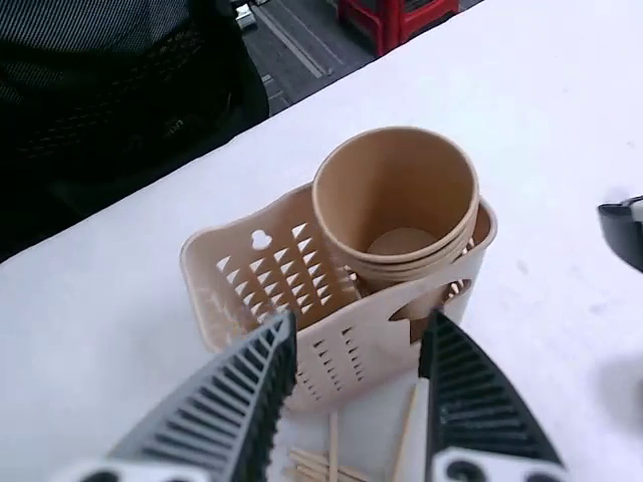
The point at <57, 417> lies at roughly 14.2 inches from the camera.
Between the point at <112, 189> and the point at <4, 99>, the one lying at greater depth is the point at <112, 189>.
Between the point at <601, 453> and the point at <242, 39>, the one that lies farther from the camera is the point at <242, 39>.
Seen from the camera, the point at <130, 265> lies at a depth of 16.3 inches.
